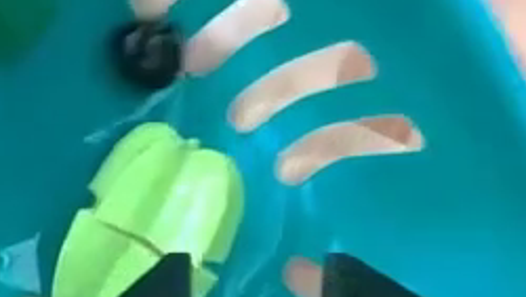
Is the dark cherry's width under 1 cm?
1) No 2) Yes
1) No
